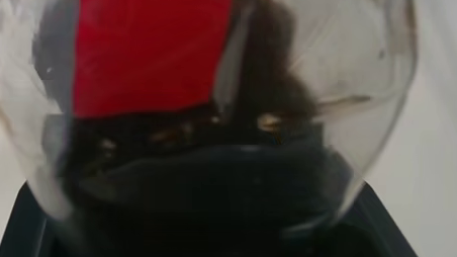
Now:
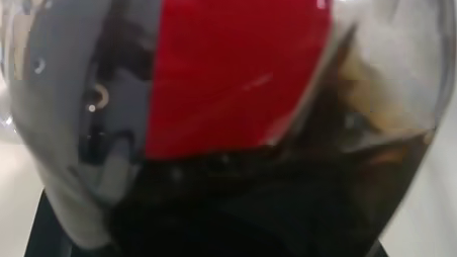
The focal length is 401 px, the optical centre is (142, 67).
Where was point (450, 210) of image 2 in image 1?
out of view
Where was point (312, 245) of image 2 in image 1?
on the gripper
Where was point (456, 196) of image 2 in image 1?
out of view
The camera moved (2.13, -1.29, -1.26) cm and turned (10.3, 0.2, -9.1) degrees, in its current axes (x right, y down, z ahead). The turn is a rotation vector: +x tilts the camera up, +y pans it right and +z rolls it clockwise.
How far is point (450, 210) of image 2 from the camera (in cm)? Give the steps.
Match in image 1: out of view, so can't triangulate
Estimated depth ≈ 19.9 cm
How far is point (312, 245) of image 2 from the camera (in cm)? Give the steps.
Match in image 1: it moves with the camera, so can't triangulate
Estimated depth ≈ 7.7 cm
